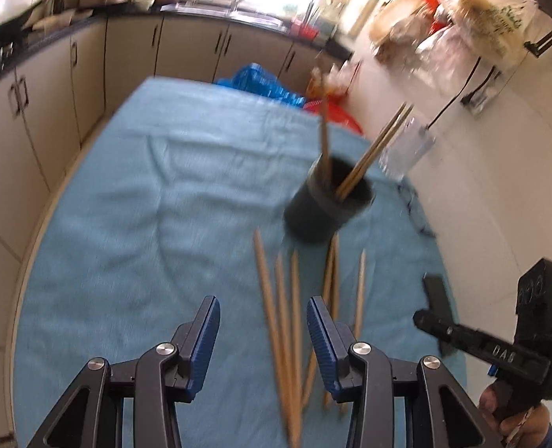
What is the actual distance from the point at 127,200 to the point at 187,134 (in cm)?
16.1

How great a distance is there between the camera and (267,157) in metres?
0.393

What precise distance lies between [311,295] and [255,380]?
12.1cm

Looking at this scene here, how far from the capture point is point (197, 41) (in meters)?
0.994

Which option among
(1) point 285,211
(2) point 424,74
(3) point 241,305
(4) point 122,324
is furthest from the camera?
(2) point 424,74

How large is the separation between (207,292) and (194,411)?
122mm

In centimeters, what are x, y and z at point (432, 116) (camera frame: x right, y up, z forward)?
(53.0, 37.1, 63.7)

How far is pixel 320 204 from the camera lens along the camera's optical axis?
10.34 inches

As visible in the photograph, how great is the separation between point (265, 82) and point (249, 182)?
2.069 feet

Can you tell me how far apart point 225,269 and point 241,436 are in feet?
0.584

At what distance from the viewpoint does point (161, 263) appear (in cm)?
22.9

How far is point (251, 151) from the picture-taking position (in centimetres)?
38.6

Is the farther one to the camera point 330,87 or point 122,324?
point 330,87

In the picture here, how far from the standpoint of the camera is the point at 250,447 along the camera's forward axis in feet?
0.497

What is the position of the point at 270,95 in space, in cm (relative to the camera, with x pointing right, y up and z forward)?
(-1.3, 43.0, 72.9)

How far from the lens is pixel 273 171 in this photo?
1.237 ft

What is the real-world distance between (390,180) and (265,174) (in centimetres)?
33.6

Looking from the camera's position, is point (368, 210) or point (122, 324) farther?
point (368, 210)

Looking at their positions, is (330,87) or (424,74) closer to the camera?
(424,74)

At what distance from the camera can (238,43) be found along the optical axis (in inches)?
41.15

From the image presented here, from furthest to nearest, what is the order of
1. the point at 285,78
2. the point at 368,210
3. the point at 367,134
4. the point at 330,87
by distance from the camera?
the point at 285,78, the point at 330,87, the point at 367,134, the point at 368,210

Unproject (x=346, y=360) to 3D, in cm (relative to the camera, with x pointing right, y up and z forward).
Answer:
(2.5, -4.6, 7.0)

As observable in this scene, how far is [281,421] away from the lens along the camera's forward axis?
0.179 meters
